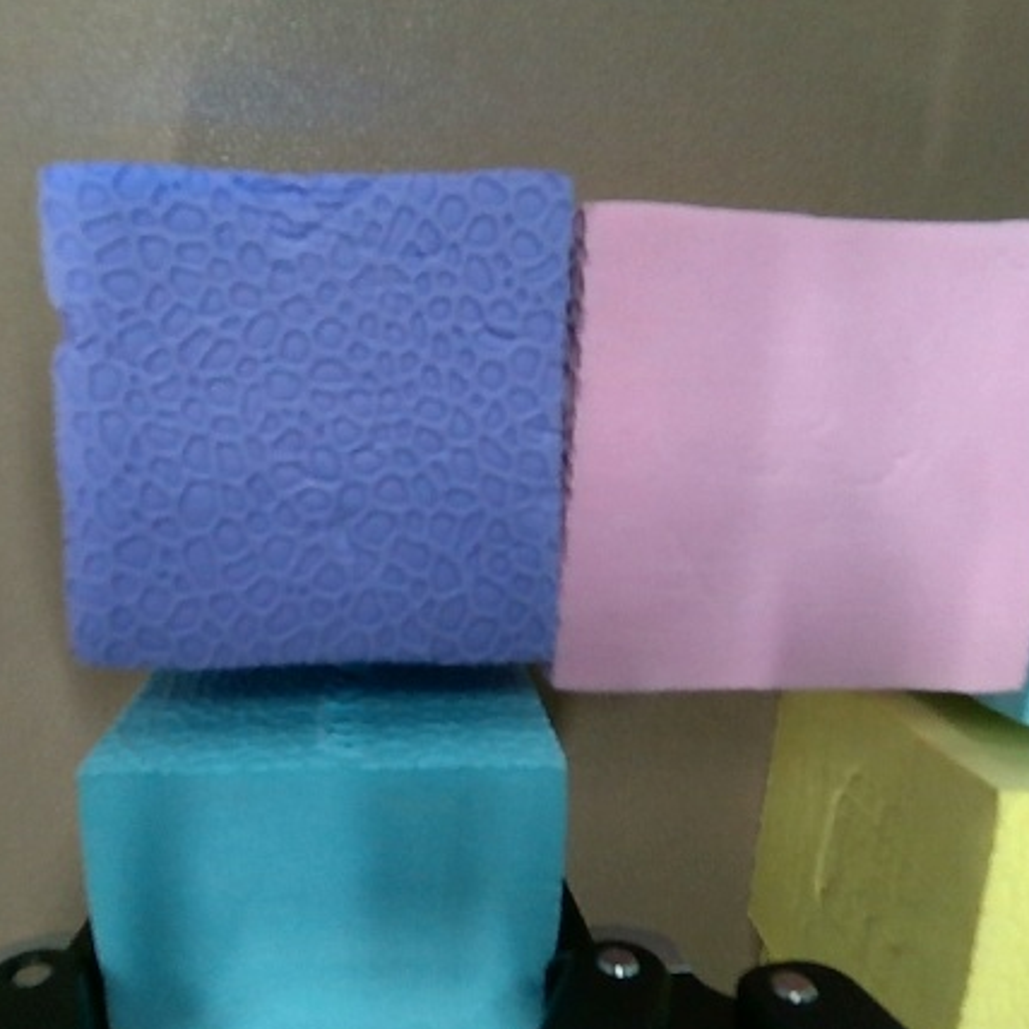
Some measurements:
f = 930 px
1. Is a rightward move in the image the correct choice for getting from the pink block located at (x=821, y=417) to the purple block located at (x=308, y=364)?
No
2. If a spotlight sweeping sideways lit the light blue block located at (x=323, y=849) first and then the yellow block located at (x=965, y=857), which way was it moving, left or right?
Right
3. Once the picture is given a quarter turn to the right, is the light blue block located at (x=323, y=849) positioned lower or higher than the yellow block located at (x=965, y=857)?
Higher
